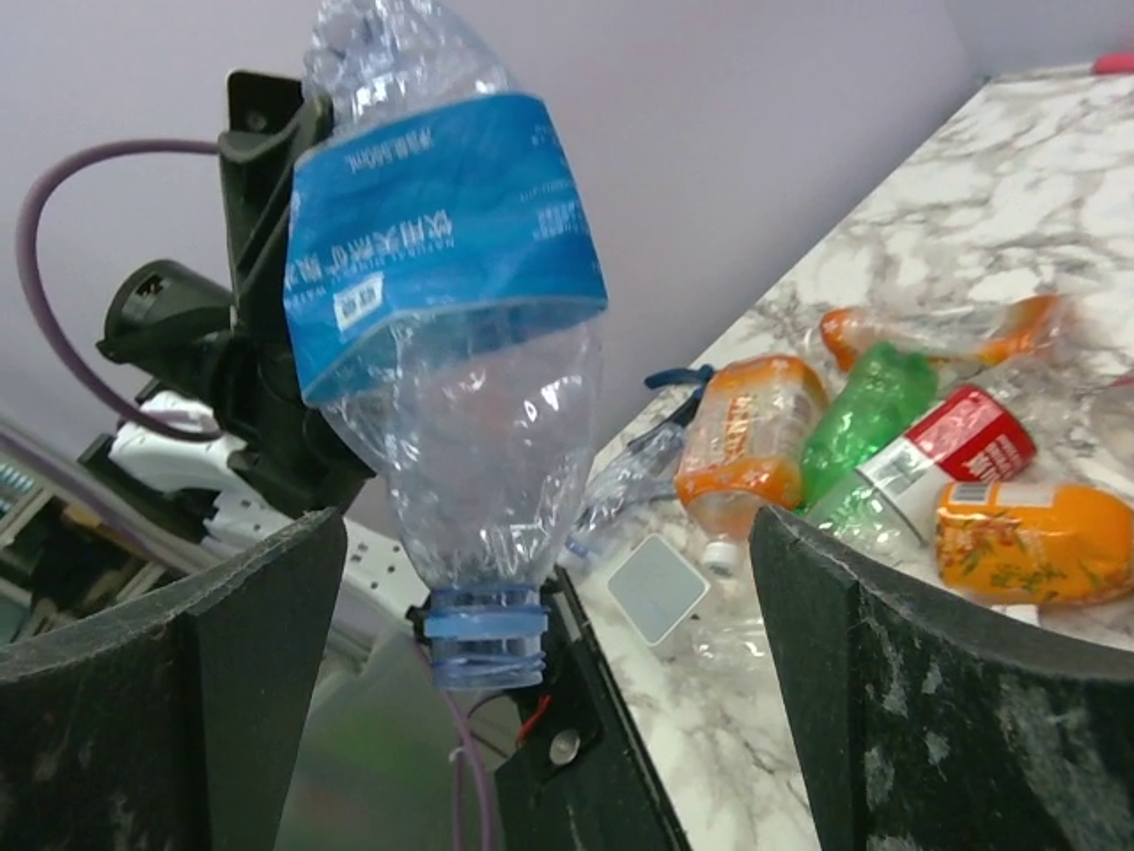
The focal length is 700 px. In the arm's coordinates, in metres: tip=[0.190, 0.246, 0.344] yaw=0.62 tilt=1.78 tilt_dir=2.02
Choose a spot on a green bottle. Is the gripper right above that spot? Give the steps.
Green bottle: pixel (892, 385)
Going straight down, the gripper lands: below the picture
Gap right in the picture ≈ 0.087 m
Gap up in the picture ≈ 0.320 m
Picture right, in the arm's axes = (cos(yaw), sin(yaw)) = (cos(0.62), sin(0.62)) = (0.814, 0.581)
Picture up, in the arm's axes = (-sin(yaw), cos(yaw)) = (-0.581, 0.814)
Move = gap right · picture right + gap up · picture up = 0.087 · (0.814, 0.581) + 0.320 · (-0.581, 0.814) = (-0.115, 0.311) m
New position = tip + move = (0.190, 0.246) + (-0.115, 0.311) = (0.075, 0.557) m
Distance to move = √((-0.115)² + 0.311²) = 0.332 m
Lined up (within 0.02 m)? 0.332 ≥ 0.02, so no
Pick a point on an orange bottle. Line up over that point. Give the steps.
Orange bottle: pixel (762, 406)
Going straight down, the gripper lands: below the picture
Gap right in the picture ≈ -0.002 m
Gap up in the picture ≈ 0.367 m
Picture right, in the arm's axes = (cos(yaw), sin(yaw)) = (cos(0.62), sin(0.62)) = (0.814, 0.581)
Picture up, in the arm's axes = (-sin(yaw), cos(yaw)) = (-0.581, 0.814)
Move = gap right · picture right + gap up · picture up = -0.002 · (0.814, 0.581) + 0.367 · (-0.581, 0.814) = (-0.215, 0.298) m
New position = tip + move = (0.190, 0.246) + (-0.215, 0.298) = (-0.025, 0.544) m
Distance to move = √((-0.215)² + 0.298²) = 0.367 m
Lined up to begin with (within 0.02 m)? 0.367 ≥ 0.02, so no
